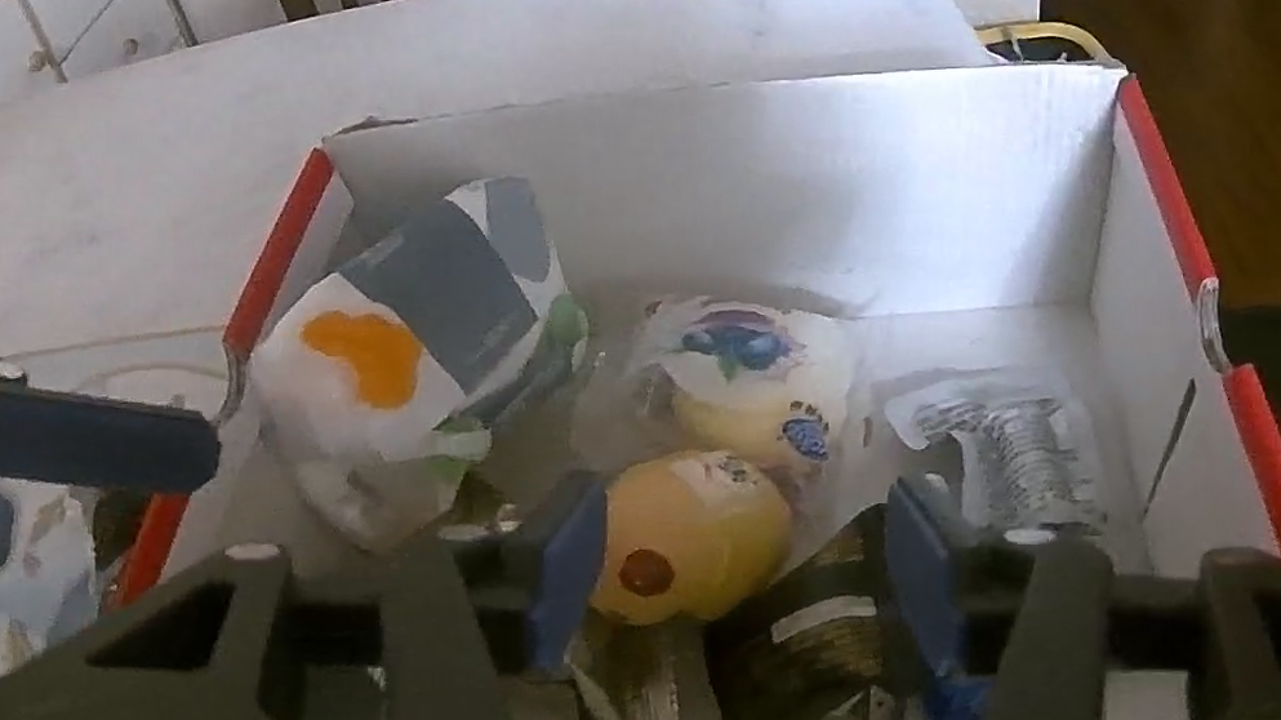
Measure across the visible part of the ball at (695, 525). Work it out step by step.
Actual span: about 4.5 cm
Edges: (684, 621), (705, 452)
Span in the image = sqrt((705 - 684)^2 + (621 - 452)^2) = 170 px
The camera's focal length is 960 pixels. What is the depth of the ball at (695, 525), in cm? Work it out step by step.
Depth = focal length * actual span / span in the image = 960 * 4.5 / 170 = 25.4 cm
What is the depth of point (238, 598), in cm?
7.7
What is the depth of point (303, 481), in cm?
25.9
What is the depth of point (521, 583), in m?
0.094
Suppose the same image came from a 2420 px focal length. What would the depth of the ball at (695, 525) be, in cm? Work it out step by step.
Depth = focal length * actual span / span in the image = 2420 * 4.5 / 170 = 64.1 cm
